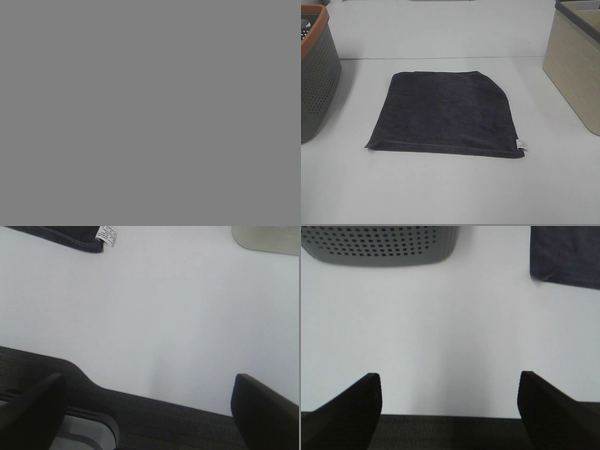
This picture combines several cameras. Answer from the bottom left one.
1. Along the approach axis, how far is the tag located at (106,235) ahead of the jaws in centimeters? Number only.
24.9
2. Within 4.1 cm, is the end effector aimed at the tag located at (106,235)? Yes or no?
No.
